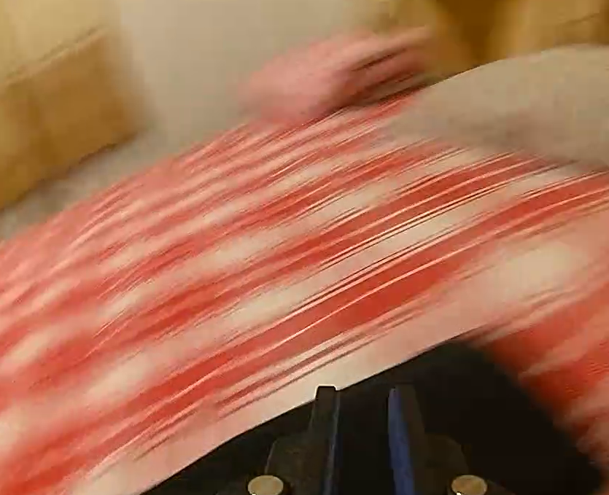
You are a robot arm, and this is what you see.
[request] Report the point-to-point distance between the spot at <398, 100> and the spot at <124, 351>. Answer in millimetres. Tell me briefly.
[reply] That's roughly 854 mm.
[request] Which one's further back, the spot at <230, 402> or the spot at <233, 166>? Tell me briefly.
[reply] The spot at <233, 166> is deeper.
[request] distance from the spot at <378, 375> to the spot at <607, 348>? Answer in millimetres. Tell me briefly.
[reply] About 132 mm, straight-line.
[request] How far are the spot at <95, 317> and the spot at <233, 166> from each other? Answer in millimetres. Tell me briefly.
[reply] About 531 mm apart.
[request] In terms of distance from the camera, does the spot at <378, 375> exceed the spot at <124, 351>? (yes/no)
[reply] no
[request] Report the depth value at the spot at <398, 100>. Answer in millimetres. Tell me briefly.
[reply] Its depth is about 1027 mm.
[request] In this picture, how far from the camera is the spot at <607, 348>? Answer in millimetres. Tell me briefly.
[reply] 192 mm.
